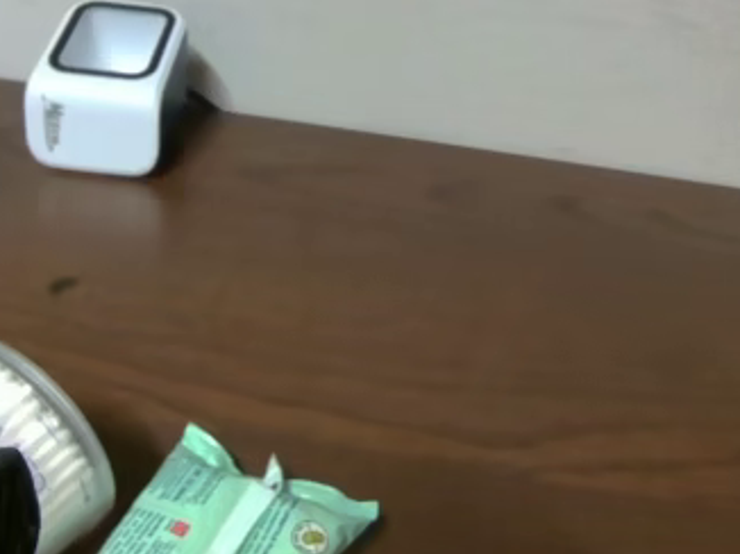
(1) Which way should the end effector shift to line up with the pale green wipes packet at (228, 541), left or right?
[A] left
[B] right
Solution: A
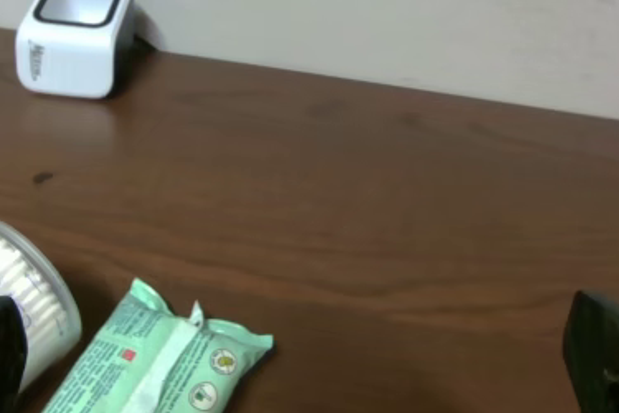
(2) Which way should the end effector shift to line up with the pale-green wipes pack at (164, 364), left or right?
[A] left
[B] right
Solution: A
